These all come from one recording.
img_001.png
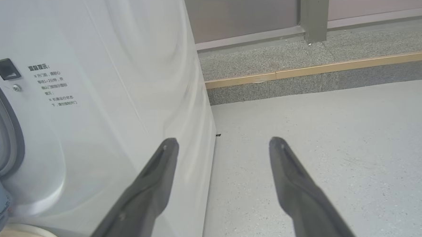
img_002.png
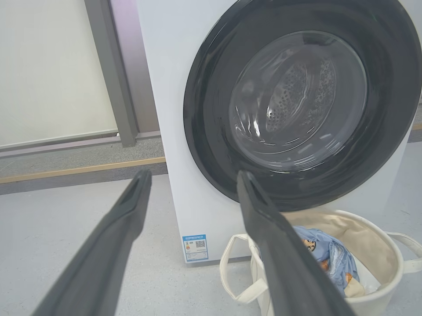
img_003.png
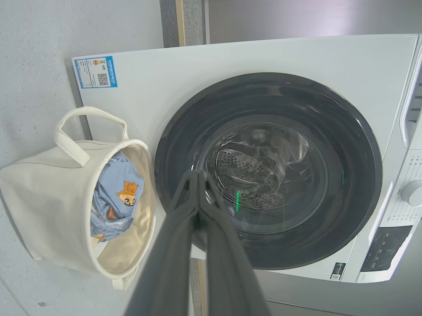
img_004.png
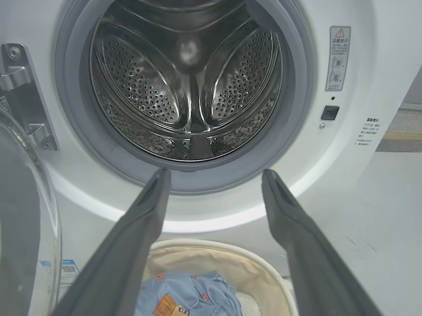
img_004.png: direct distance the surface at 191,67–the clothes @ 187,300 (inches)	21
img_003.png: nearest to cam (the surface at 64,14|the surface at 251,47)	surface at 251,47
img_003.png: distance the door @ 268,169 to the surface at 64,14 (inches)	24
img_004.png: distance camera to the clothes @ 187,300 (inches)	14
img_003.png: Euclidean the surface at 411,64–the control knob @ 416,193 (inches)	10
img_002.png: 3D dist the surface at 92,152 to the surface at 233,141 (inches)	38
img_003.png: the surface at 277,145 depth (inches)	20
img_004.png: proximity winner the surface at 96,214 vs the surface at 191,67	surface at 96,214
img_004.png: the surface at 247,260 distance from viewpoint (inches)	17
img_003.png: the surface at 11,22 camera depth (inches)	14
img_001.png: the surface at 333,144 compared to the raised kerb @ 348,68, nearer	surface at 333,144
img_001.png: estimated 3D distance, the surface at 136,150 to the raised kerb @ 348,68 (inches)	34
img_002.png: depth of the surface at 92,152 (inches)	46
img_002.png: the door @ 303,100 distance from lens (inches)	20
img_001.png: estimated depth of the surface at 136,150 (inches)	12
